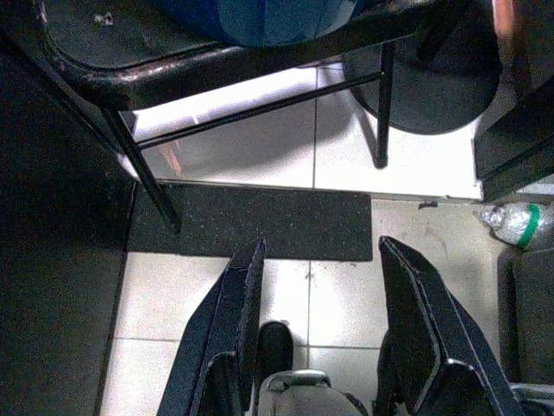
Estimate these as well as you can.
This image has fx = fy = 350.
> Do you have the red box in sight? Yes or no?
No.
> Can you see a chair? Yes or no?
Yes.
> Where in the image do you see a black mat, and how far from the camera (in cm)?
(251, 224), 65.2 centimeters
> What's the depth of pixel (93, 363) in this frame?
It's roughly 55.4 centimeters from the lens.
